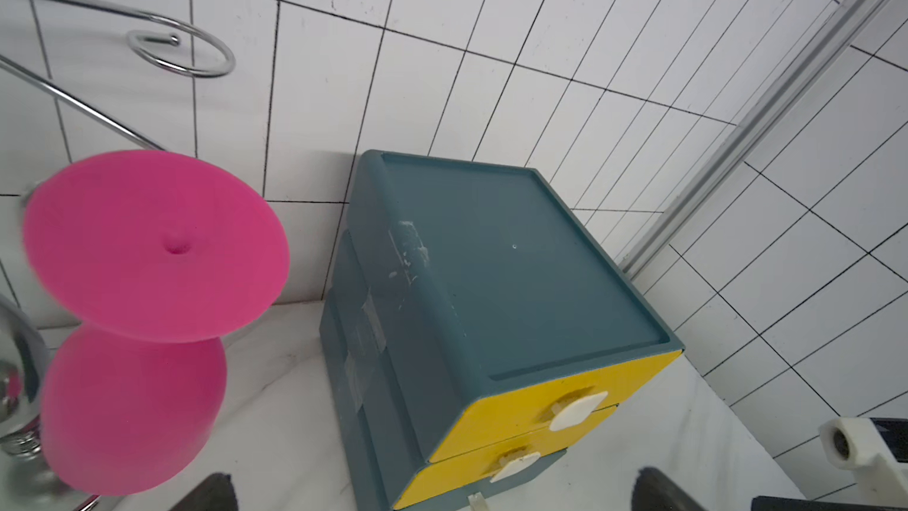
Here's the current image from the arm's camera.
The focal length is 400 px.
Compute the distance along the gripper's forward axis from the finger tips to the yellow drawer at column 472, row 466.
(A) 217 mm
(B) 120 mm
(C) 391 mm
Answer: (B) 120 mm
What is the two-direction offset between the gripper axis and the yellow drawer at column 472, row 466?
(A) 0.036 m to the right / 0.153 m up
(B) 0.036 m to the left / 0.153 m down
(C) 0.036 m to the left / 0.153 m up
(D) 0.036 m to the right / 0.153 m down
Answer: (D) 0.036 m to the right / 0.153 m down
